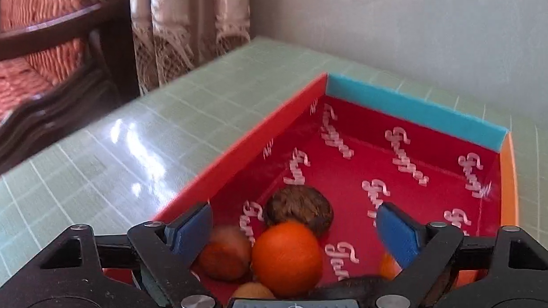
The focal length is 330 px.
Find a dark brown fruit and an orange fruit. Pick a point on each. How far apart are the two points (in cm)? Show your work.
Dark brown fruit: pixel (304, 204), depth ≈ 20.3 cm
Orange fruit: pixel (287, 262), depth ≈ 15.7 cm
Offset across the image ≈ 2.2 cm
Depth offset = 20.3 − 15.7 = 4.6 cm
Distance = √(offset across the image² + depth offset²) = √(2.2² + 4.6²) = 5.1 cm
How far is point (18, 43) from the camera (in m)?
0.387
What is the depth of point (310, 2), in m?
0.513
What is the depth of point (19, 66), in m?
0.870
